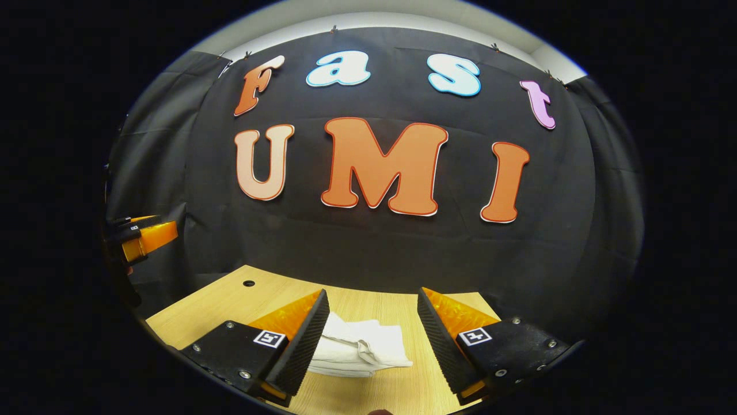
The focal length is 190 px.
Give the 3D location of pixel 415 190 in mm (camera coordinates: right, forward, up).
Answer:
(132, 520, 71)

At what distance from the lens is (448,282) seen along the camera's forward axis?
2.051 ft

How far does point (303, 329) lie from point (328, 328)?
43.0 centimetres

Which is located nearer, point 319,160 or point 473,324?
point 473,324

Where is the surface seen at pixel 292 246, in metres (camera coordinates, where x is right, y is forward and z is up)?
(-0.291, 0.645, -0.146)

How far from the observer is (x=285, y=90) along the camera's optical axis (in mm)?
461

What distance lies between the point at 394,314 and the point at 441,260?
27.4 cm

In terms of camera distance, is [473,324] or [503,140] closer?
[473,324]

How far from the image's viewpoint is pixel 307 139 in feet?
1.68

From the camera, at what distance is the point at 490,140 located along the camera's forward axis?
45.2 centimetres

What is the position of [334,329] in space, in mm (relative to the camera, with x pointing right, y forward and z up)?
(-96, 396, -356)

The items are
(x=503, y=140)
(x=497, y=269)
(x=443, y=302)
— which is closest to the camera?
(x=443, y=302)

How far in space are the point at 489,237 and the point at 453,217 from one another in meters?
0.18

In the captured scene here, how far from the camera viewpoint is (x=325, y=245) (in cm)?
62.5

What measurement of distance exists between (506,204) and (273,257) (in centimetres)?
91.3

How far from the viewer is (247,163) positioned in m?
0.56

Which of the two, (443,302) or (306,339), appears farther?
(443,302)

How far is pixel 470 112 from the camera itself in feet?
1.44

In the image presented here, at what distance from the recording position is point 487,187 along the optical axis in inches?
19.39

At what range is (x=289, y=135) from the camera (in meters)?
0.51

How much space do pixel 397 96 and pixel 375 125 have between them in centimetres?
13.2

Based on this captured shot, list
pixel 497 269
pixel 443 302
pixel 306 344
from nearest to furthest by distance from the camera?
pixel 306 344 < pixel 443 302 < pixel 497 269

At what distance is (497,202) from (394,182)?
35.1cm
